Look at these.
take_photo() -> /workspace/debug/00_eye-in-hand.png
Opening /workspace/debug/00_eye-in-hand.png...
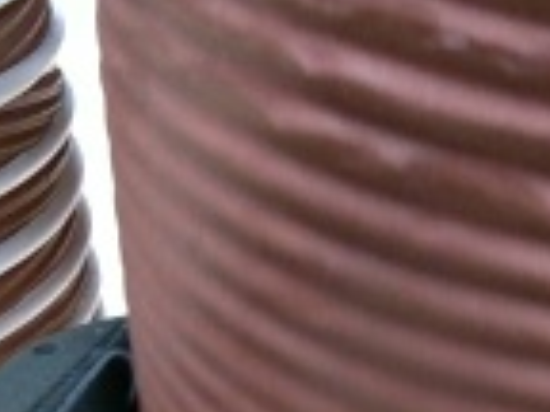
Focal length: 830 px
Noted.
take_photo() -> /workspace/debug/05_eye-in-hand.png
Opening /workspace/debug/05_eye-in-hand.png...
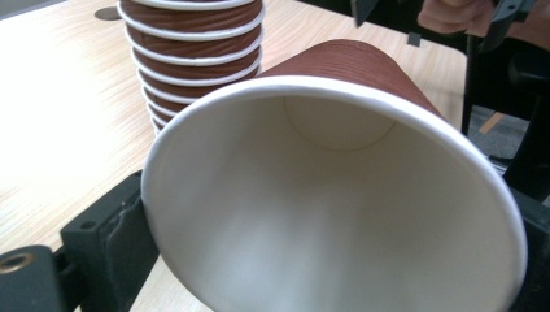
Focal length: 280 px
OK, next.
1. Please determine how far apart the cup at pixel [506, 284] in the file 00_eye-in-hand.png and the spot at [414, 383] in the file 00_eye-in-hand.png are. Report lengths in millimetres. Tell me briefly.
Close to 9 mm.
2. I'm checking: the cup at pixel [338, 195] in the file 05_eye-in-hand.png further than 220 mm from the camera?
no
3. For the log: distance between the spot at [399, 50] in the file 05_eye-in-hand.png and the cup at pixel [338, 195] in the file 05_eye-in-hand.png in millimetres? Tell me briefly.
The distance is about 405 mm.
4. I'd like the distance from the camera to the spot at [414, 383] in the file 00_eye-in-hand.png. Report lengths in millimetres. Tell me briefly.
Approximately 52 mm.
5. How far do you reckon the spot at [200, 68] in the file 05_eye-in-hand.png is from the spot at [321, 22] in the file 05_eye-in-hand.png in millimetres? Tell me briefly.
approx 380 mm
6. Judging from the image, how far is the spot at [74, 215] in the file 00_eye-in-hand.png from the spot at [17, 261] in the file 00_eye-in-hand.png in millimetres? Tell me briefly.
Looks like 23 mm.
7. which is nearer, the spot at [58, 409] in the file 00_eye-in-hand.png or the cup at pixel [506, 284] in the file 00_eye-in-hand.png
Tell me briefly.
The cup at pixel [506, 284] in the file 00_eye-in-hand.png is the nearer one.
